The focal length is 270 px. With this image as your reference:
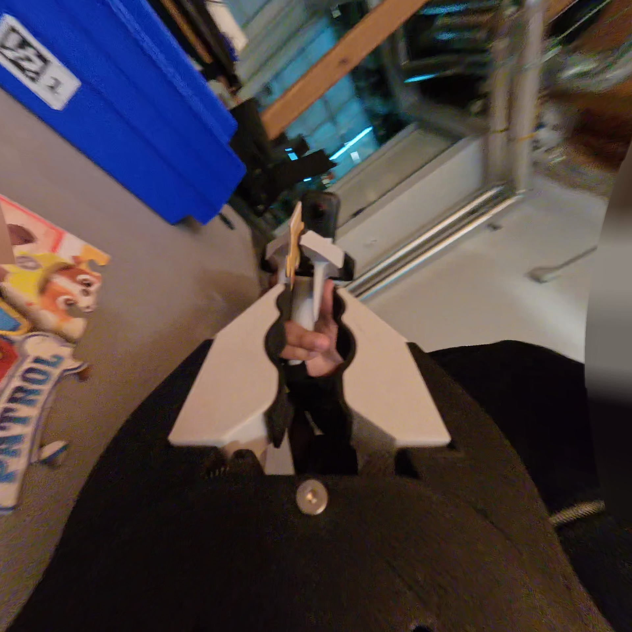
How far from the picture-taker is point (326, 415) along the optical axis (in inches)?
14.63

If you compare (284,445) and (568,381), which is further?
(568,381)

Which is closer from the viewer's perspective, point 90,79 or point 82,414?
point 82,414

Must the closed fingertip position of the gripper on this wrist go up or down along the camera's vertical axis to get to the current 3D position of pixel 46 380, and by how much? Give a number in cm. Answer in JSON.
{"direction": "down", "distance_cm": 4.4}

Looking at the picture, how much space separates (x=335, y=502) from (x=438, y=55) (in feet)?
13.096

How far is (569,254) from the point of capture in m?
2.299

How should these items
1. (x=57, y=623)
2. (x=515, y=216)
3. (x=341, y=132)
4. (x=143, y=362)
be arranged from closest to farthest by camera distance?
(x=57, y=623)
(x=143, y=362)
(x=515, y=216)
(x=341, y=132)

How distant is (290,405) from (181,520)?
0.337 meters

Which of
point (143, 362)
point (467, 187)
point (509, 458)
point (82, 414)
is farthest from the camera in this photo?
point (467, 187)

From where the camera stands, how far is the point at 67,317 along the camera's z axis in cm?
14.4

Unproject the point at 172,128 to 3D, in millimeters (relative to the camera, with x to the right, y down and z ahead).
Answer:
(-121, -158, 223)

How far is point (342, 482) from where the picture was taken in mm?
52

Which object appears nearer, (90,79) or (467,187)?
(90,79)

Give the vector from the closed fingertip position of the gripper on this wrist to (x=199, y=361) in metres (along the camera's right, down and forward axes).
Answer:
(-0.038, 0.029, -0.067)

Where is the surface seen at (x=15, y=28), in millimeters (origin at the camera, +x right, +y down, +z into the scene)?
(-196, -188, 173)

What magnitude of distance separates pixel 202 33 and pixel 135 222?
131.7cm

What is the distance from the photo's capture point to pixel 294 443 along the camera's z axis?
0.332m

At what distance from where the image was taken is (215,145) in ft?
0.778

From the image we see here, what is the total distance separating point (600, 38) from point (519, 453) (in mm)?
3479

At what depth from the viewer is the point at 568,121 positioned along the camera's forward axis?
7.803 feet

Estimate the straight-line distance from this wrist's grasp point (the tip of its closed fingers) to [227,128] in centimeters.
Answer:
38.1

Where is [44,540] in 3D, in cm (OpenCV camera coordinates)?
(-9.8, 8.1, 9.5)

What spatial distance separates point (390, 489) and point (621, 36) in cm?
355.9

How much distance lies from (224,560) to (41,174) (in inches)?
10.23

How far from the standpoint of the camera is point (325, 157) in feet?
6.011

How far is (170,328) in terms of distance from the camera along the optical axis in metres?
0.204

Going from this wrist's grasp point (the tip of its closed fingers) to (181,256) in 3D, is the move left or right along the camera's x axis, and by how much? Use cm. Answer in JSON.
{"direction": "left", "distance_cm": 13.8}
